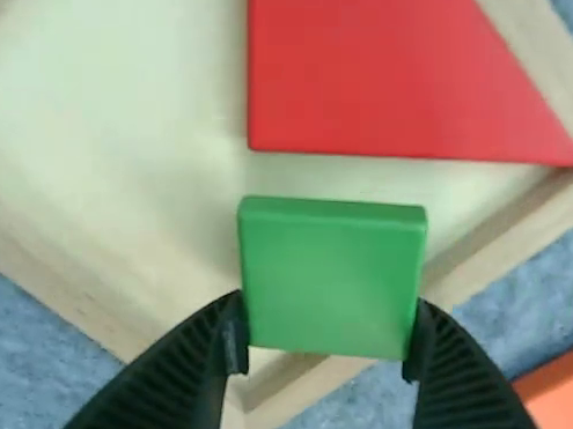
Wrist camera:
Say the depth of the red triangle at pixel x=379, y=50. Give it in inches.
3.8 in
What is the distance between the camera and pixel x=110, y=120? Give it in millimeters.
111 mm
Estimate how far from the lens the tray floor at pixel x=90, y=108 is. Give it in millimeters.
110 mm
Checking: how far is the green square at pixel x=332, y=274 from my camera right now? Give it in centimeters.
10.4 cm
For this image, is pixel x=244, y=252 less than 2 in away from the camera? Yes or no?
no
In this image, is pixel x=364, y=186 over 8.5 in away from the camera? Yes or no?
no
